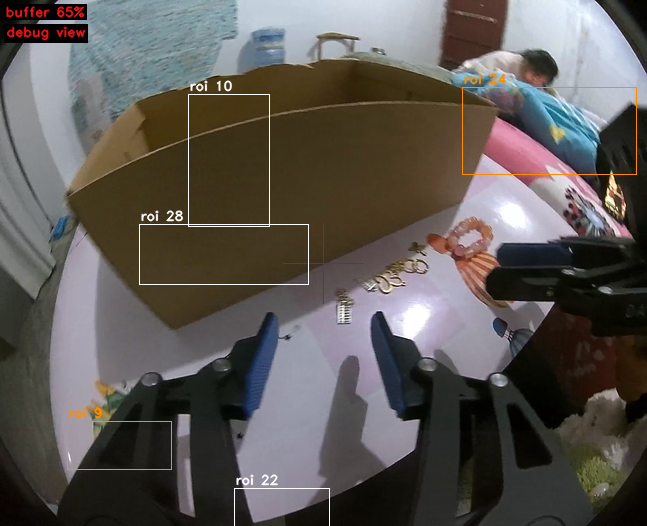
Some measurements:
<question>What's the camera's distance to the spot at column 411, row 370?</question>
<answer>~0.075 m.</answer>
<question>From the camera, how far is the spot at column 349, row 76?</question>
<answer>~0.282 m.</answer>
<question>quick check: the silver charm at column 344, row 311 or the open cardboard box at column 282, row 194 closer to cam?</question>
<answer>The open cardboard box.</answer>
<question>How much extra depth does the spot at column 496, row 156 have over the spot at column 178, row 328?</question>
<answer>~0.154 m.</answer>
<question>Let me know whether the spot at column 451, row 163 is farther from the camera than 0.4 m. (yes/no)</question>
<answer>No.</answer>
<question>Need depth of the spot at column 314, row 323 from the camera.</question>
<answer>~0.150 m.</answer>
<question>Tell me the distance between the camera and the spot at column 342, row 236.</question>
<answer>~0.164 m.</answer>
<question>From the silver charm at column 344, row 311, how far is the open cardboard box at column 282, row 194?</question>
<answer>~0.084 m.</answer>
